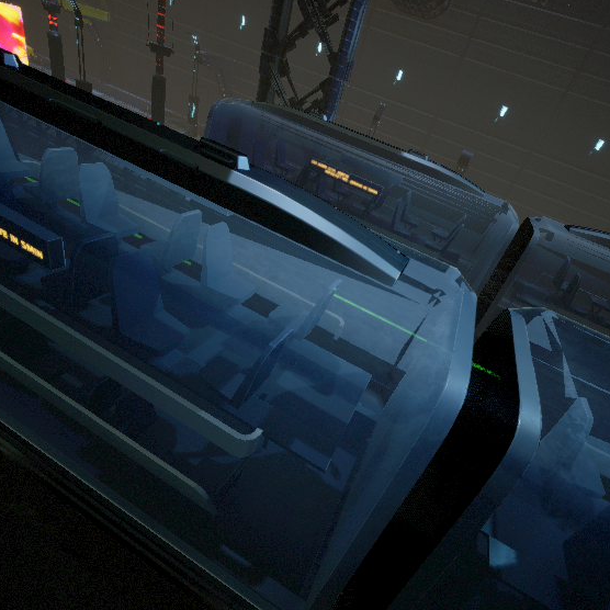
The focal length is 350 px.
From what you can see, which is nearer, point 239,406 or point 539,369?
point 239,406

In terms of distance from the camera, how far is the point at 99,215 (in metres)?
4.88

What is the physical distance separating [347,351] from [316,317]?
25.0 ft

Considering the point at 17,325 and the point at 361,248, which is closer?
the point at 361,248

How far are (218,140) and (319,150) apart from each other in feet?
13.9

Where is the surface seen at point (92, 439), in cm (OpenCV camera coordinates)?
(-273, 175, 465)

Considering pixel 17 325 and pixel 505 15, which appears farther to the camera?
pixel 505 15

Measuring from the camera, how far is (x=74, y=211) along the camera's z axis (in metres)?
14.4

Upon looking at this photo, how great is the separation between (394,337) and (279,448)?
16.2 feet

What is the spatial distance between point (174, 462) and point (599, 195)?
25.6m

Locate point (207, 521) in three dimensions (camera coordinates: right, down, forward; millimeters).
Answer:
(-1143, 2578, 4178)

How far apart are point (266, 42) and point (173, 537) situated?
1384 cm

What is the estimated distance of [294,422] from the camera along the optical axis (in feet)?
11.0

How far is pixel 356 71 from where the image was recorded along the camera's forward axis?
23.1 meters

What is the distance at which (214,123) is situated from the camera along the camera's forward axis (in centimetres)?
942

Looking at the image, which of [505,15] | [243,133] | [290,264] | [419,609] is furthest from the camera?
[505,15]

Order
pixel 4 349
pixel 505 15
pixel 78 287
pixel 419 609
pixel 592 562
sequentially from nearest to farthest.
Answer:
1. pixel 592 562
2. pixel 78 287
3. pixel 419 609
4. pixel 4 349
5. pixel 505 15

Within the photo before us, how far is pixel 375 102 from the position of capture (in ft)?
75.1

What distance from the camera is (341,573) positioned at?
102 inches

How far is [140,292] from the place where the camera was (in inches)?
134

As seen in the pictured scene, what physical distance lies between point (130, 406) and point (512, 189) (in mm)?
24287

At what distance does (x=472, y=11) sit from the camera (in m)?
19.1

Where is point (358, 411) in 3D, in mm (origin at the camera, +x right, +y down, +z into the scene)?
(808, 1611, 5201)
